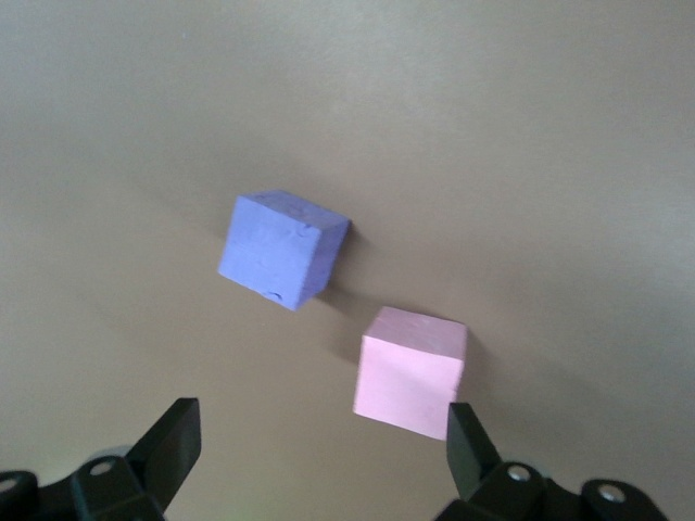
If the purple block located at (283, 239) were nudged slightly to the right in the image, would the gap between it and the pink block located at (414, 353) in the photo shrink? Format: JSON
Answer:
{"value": "yes"}
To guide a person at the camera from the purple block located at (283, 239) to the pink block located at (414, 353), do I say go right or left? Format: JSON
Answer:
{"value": "right"}
